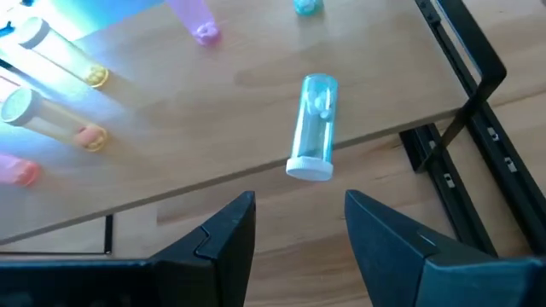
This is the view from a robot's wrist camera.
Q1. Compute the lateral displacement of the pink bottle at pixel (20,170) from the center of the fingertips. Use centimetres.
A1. 23.0 centimetres left

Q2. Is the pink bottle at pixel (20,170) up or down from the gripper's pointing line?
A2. Down

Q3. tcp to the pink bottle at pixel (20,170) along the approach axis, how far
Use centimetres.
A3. Around 11.5 centimetres

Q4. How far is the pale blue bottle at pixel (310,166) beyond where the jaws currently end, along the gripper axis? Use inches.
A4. Around 1.9 inches

